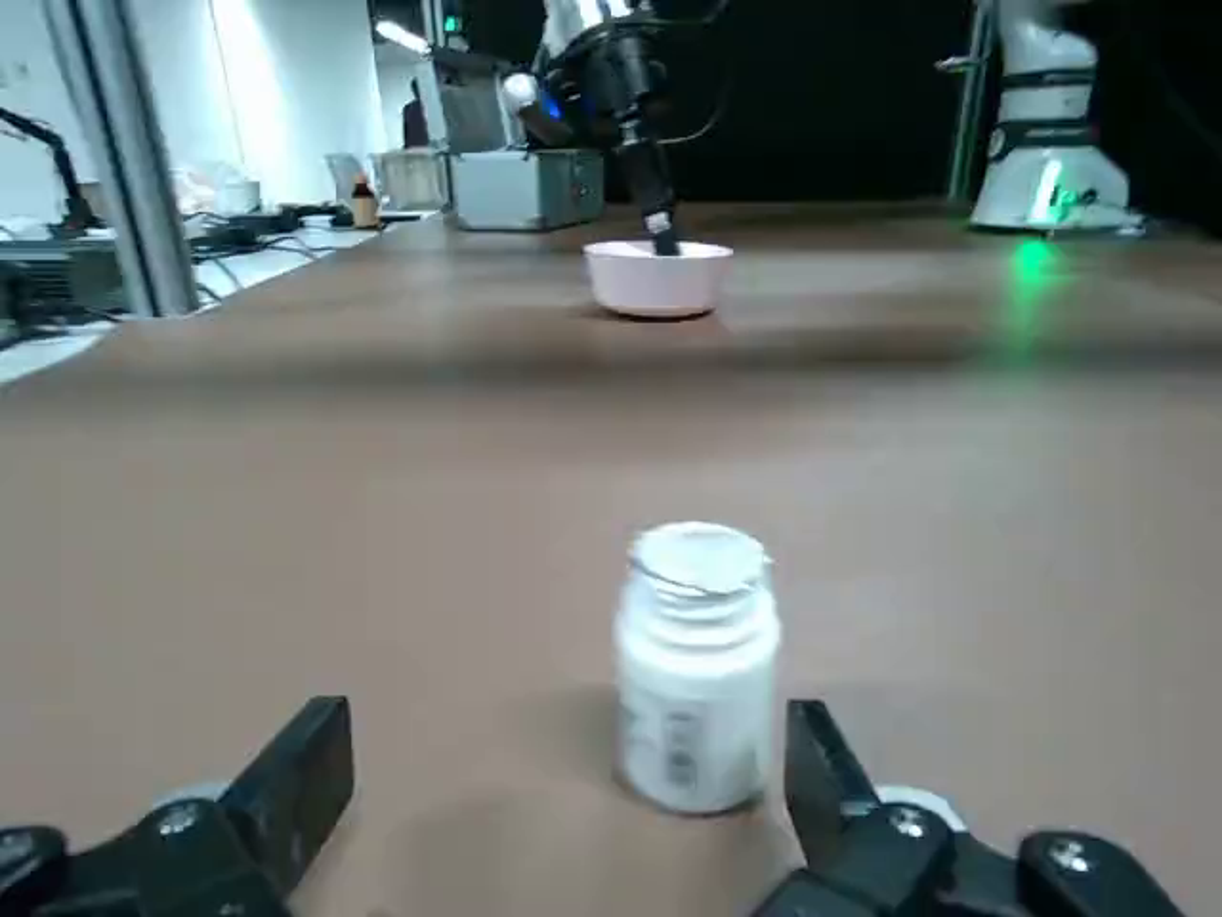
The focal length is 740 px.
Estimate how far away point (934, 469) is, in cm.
32.0
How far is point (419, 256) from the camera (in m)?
0.98
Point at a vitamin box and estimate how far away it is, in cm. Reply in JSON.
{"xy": [697, 669], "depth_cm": 14.5}
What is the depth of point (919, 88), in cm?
162.0
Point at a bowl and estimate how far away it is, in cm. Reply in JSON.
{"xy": [659, 277], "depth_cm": 55.5}
